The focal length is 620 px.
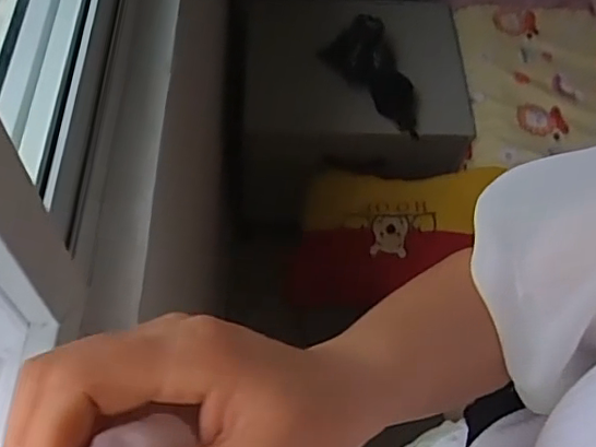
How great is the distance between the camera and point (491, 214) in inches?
15.13

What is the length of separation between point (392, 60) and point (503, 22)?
349 millimetres

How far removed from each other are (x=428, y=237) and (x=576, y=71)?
61.2cm

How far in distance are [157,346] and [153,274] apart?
108.7 cm

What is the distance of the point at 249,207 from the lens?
1320mm

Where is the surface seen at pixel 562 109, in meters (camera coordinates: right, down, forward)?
(0.540, -0.231, 1.282)

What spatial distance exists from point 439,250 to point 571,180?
73.6cm

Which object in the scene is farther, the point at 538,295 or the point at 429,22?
the point at 429,22

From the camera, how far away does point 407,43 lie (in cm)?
129.8

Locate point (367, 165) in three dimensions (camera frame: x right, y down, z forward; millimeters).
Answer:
(143, -119, 1291)

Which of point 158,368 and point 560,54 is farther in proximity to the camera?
point 560,54

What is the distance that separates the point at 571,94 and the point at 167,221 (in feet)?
2.844

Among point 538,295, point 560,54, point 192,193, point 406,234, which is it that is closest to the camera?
point 538,295

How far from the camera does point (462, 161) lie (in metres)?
1.294

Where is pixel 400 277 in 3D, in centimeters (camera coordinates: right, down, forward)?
(18.5, 9.7, 112.4)

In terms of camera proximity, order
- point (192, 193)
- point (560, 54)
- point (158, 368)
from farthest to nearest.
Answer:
point (560, 54) > point (192, 193) > point (158, 368)

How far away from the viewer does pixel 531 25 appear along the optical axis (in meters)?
1.434

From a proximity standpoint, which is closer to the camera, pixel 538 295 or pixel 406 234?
pixel 538 295

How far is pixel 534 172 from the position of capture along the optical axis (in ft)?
1.281

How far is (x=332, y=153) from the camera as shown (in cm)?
127.3

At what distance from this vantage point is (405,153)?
1279 mm

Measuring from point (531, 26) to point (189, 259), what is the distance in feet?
3.049

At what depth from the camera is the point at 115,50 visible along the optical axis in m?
0.920
